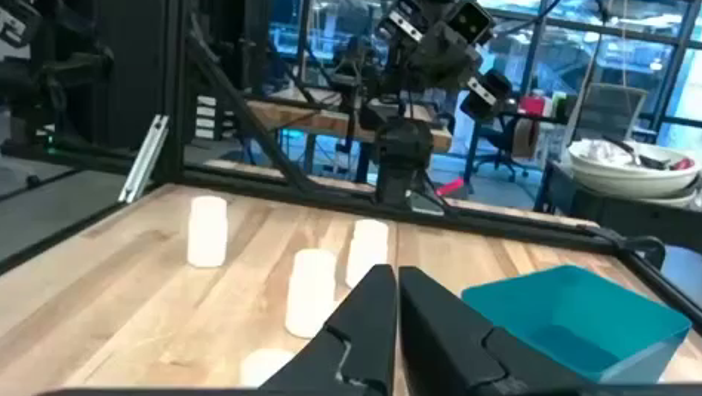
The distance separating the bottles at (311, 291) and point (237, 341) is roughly 0.075 m.
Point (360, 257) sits 0.523 m from the camera.
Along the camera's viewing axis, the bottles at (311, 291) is 0.417 m out.
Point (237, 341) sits 0.407 m from the camera.
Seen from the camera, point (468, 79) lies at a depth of 0.549 m.
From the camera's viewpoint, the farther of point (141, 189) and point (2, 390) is point (141, 189).
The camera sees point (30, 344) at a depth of 0.366 m.
